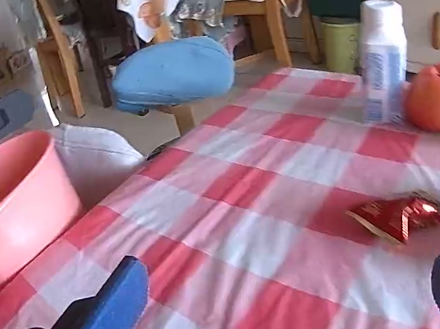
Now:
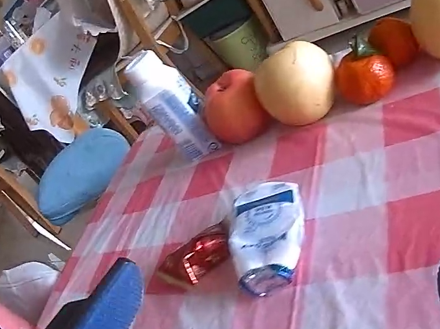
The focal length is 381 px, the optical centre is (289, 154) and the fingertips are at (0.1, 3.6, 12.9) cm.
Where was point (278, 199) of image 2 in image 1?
out of view
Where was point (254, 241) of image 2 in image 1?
out of view
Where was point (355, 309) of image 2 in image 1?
out of view
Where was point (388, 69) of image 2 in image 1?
out of view
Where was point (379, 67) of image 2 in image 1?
out of view
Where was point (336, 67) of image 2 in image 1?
out of view
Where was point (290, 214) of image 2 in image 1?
out of view
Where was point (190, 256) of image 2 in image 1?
[409, 212]
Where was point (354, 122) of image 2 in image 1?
out of view
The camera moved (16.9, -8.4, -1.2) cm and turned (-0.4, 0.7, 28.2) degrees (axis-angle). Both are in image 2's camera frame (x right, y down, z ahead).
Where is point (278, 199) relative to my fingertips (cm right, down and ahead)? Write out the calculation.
Same point in image 1: out of view, so can't triangulate
Depth by eye ≈ 28.8 cm
Right of the camera = (x − centre x) × depth ÷ focal length = (278 − 289) × 28.8 ÷ 381 = -0.8 cm
Down from the camera = (y − centre y) × depth ÷ focal length = (199 − 154) × 28.8 ÷ 381 = 3.4 cm
From the fingertips = (right, down, depth) − fingertips = (-0.8, 3.4, 28.8) − (0.1, 3.6, 12.9) = (-0.9, -0.2, 15.9) cm
Between the fingers? no
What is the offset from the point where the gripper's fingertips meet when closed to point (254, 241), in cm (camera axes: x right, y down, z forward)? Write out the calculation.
Same point in image 1: out of view, so can't triangulate
Depth by eye ≈ 26.5 cm
Right of the camera ≈ -2.4 cm
Down from the camera ≈ 6.2 cm
From the fingertips = (right, down, depth) − fingertips = (-2.4, 6.2, 26.5) − (0.1, 3.6, 12.9) = (-2.5, 2.6, 13.6) cm
Between the fingers? no
